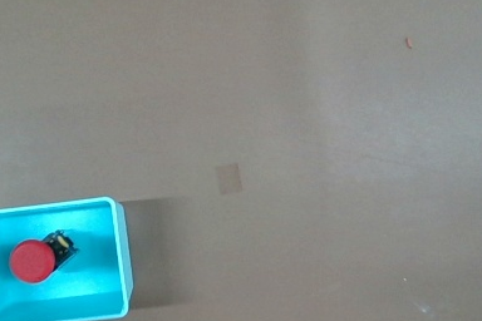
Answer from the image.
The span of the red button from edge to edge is 3.7 centimeters.
